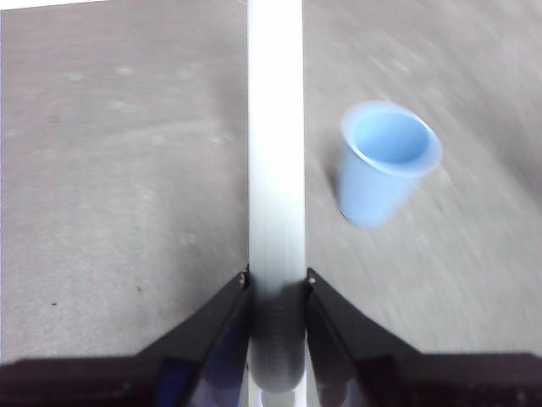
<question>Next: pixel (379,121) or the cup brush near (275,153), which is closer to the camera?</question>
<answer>Of the two, pixel (379,121) and the cup brush near (275,153), the one nearest the camera is the cup brush near (275,153).</answer>
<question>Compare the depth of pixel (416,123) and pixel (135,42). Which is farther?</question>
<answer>Of pixel (416,123) and pixel (135,42), the camera is farther from pixel (135,42).</answer>
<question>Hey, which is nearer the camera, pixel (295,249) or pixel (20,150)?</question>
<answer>Of pixel (20,150) and pixel (295,249), the one nearer the lens is pixel (295,249).</answer>
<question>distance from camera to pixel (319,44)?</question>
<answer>The range from the camera to pixel (319,44) is 627mm.</answer>
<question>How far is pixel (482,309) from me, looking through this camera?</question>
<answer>The camera is separated from pixel (482,309) by 382mm.</answer>
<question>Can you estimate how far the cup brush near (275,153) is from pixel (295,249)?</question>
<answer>The Euclidean distance from pixel (295,249) to the cup brush near (275,153) measures 30mm.</answer>
